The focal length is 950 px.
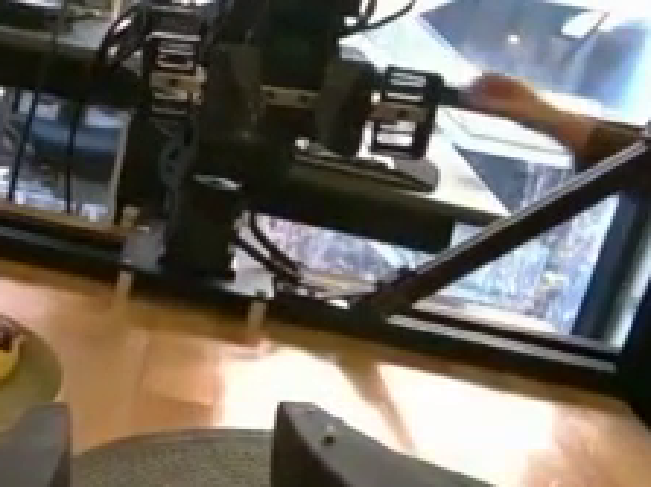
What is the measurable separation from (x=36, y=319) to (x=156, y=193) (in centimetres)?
22.3

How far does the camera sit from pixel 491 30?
312.1 cm

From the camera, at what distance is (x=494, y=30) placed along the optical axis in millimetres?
3121

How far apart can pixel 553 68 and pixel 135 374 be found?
2768 mm

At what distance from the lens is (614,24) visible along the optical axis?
3.160 meters

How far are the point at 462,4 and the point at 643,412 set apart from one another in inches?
97.47

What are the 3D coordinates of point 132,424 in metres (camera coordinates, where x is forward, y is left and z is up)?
(0.516, 0.107, -0.101)

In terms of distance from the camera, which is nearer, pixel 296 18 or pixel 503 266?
pixel 296 18

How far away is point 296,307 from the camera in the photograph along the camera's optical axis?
2.482ft

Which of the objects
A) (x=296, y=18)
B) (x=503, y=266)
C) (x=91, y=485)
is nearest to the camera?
(x=91, y=485)

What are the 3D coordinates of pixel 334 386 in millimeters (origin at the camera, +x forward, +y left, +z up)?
(653, -3, -96)

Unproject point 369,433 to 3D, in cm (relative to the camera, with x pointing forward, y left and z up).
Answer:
(59.9, -2.4, -11.7)

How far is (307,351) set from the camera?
27.98 inches

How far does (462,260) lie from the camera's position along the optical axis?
0.746 meters

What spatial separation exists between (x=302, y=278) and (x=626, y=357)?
251mm

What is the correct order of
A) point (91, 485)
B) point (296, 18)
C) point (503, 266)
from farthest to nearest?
point (503, 266), point (296, 18), point (91, 485)

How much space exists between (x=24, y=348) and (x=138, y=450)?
0.336 feet

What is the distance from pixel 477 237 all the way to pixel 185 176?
8.62 inches

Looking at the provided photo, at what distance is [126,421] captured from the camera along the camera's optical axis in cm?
51.8

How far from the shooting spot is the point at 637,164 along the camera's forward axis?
2.452 ft

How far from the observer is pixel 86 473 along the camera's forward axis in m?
0.451
